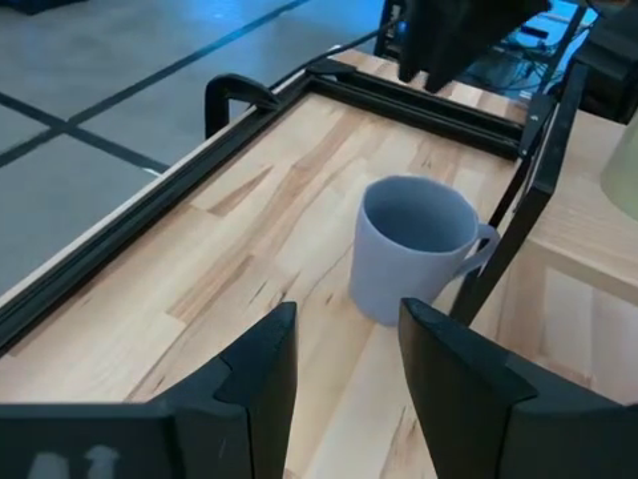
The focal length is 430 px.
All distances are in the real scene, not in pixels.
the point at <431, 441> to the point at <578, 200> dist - 23.9cm
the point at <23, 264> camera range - 134.5cm
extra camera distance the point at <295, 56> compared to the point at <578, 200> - 244.6cm
